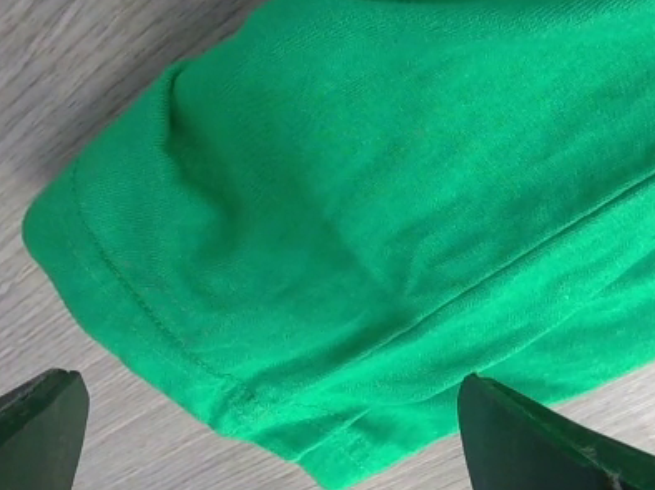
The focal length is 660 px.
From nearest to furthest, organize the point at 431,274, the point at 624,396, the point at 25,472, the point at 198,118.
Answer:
1. the point at 25,472
2. the point at 198,118
3. the point at 431,274
4. the point at 624,396

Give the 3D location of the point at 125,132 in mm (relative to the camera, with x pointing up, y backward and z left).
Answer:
(24, -136, 42)

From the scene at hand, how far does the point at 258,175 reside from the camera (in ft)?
0.443

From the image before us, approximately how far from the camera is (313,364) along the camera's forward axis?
0.558 ft

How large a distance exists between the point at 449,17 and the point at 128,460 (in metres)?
0.193

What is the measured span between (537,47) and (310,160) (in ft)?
0.156

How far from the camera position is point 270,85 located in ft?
0.411

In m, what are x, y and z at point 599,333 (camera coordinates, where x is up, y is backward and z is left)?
(-0.028, -0.206, -0.084)

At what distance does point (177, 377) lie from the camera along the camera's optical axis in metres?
0.168

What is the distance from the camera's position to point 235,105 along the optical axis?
128 millimetres

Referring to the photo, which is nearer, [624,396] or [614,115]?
[614,115]

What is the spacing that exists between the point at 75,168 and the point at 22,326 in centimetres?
7.0

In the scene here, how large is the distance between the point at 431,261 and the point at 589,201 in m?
0.036

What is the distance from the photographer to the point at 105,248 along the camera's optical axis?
145 mm

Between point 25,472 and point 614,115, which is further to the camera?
point 614,115

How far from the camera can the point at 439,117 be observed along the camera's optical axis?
13.5 centimetres

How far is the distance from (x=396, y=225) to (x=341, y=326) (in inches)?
1.19

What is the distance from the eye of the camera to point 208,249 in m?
0.142

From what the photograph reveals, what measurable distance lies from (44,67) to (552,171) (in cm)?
11.3

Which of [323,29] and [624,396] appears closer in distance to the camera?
[323,29]

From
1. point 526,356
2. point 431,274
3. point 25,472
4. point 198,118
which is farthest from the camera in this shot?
point 526,356

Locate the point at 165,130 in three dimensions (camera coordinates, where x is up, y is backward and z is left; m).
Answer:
(0.023, -0.134, 0.033)

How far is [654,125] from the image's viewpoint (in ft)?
0.459
